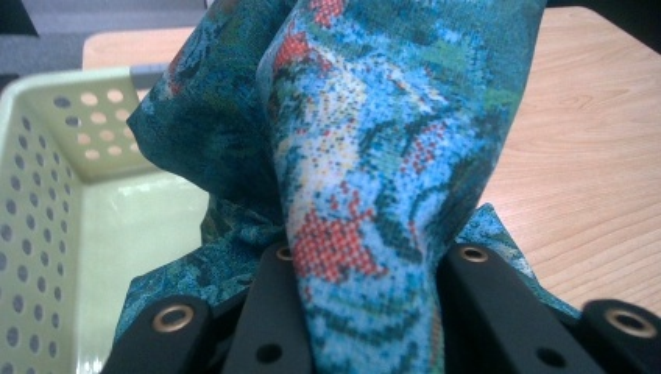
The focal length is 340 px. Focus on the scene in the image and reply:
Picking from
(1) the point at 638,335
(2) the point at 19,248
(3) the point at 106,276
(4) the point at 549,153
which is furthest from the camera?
(4) the point at 549,153

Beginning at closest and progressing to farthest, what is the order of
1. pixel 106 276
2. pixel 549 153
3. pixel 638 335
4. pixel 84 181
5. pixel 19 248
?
pixel 638 335 < pixel 19 248 < pixel 106 276 < pixel 84 181 < pixel 549 153

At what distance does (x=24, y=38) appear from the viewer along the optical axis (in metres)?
1.276

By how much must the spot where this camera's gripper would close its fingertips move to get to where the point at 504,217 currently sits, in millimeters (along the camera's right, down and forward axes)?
(142, 20, 180)

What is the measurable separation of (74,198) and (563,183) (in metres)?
0.418

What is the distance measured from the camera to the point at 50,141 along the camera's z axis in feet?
0.713

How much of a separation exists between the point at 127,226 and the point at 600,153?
1.515ft

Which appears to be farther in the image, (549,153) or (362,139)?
(549,153)

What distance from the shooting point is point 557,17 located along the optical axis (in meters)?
0.564

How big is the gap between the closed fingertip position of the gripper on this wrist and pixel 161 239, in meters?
0.182

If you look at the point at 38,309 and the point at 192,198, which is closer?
the point at 38,309

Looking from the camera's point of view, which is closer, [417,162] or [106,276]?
[417,162]

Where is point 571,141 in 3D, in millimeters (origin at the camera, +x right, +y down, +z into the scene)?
(269, -50, 370)

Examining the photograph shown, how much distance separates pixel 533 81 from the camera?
433mm

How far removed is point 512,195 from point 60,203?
1.158ft

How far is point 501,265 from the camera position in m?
0.073

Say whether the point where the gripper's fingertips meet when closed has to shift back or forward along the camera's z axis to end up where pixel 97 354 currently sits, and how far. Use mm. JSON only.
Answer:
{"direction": "forward", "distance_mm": 79}

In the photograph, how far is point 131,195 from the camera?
0.254 meters

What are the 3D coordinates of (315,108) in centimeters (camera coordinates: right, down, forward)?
(-0.3, -1.5, 6.7)

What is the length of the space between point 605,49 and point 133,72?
25.51 inches

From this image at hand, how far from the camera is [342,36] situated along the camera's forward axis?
0.072 metres

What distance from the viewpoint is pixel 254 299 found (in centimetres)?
6.5

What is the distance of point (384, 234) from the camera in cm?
5.8

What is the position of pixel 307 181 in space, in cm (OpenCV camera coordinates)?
(-0.4, -0.1, 6.3)

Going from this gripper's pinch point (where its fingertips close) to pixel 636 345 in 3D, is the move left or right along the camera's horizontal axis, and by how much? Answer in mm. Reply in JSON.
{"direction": "right", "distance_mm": 39}

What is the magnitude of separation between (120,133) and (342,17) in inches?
8.91

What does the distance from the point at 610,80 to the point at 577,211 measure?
10.96 inches
